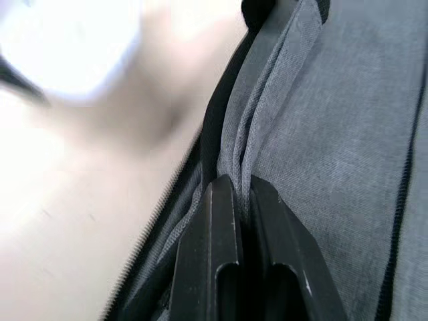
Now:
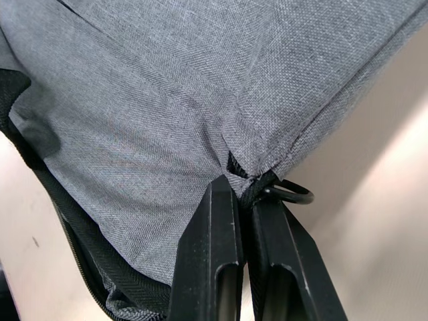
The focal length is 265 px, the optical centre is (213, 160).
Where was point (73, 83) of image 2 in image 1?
hidden
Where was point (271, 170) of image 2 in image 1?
moved
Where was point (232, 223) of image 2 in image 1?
on the gripper
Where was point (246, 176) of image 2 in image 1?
moved
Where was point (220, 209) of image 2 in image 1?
on the gripper
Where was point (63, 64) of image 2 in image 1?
hidden
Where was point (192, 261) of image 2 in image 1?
on the gripper
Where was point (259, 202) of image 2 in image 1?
on the gripper
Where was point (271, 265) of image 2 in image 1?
on the gripper
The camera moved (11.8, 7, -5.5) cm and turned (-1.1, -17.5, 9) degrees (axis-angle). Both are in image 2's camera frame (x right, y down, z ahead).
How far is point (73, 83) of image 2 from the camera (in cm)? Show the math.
In image 1: hidden, so can't triangulate
Estimated depth ≈ 13.4 cm
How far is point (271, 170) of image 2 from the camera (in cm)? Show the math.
In image 1: it moved, so can't triangulate
Estimated depth ≈ 7.2 cm
